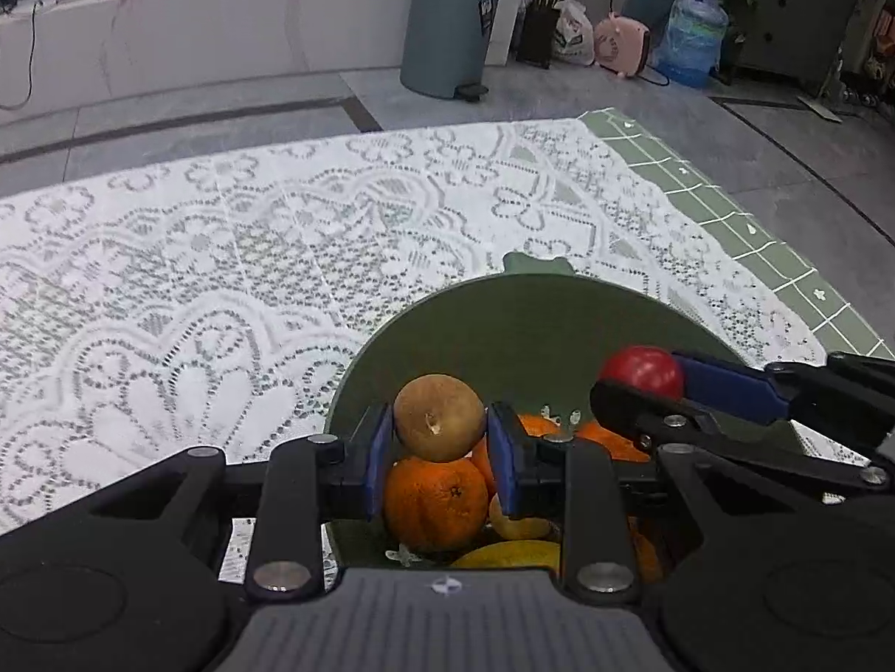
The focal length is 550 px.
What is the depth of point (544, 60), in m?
1.927
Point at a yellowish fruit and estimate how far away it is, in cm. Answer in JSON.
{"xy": [530, 553], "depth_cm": 17.8}
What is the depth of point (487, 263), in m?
0.379
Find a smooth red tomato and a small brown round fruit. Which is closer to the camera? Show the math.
Smooth red tomato: at (641, 366), depth ≈ 19.0 cm
Small brown round fruit: at (436, 410), depth ≈ 14.5 cm
Depths: 14.5 < 19.0
Closer: small brown round fruit
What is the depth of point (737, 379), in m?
0.176
